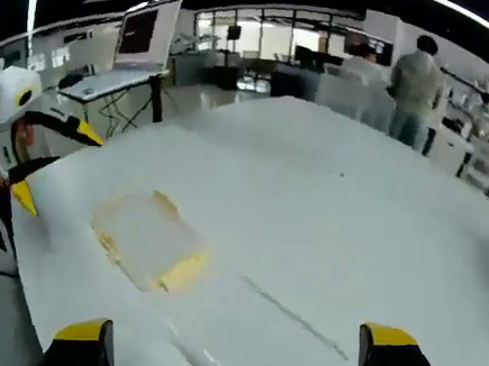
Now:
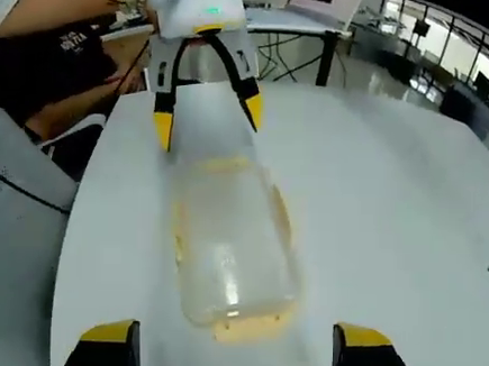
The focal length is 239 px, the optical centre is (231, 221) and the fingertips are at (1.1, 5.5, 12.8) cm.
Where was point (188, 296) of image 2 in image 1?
[134, 277]
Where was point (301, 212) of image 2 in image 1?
[179, 202]
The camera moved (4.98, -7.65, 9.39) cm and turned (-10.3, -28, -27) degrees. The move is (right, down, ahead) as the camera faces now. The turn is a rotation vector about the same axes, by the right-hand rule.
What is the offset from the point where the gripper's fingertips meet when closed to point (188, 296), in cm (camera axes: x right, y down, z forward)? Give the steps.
In image 1: (134, 277)
Lens distortion: small
With the camera's turn undone = (134, 277) rotated by (10.3, 28, 27) degrees = (249, 212)
Disparity in y = 212 - 296 = -84 px
Pixels from centre = 212 - 221 = -9 px
Depth = (focal length * move down - pixels from centre * move ahead) / disparity = (239 * (-7.65) - (-9) * 9.39) / (-84) = (-1828.35 - (-84.51)) / (-84) = -1743.84 / (-84) = 20.8 cm
Right of the camera ~ -4.0 cm
Down from the camera ~ 6.9 cm
From the fingertips = (right, down, depth) - fingertips = (-4.0, 6.9, 20.8) - (1.1, 5.5, 12.8) = (-5.1, 1.4, 8.0) cm
Between the fingers? no
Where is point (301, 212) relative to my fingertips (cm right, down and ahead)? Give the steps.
In image 1: (179, 202)
Lens distortion: small
With the camera's turn undone = (179, 202) rotated by (10.3, 28, 27) degrees = (321, 163)
Disparity in y = 163 - 212 = -49 px
Pixels from centre = 163 - 221 = -58 px
Depth = (focal length * move down - pixels from centre * move ahead) / disparity = (239 * (-7.65) - (-58) * 9.39) / (-49) = (-1828.35 - (-544.62)) / (-49) = -1283.73 / (-49) = 26.2 cm
Right of the camera ~ 7.9 cm
Down from the camera ~ -1.0 cm
From the fingertips = (right, down, depth) - fingertips = (7.9, -1.0, 26.2) - (1.1, 5.5, 12.8) = (6.8, -6.5, 13.4) cm
Between the fingers? no
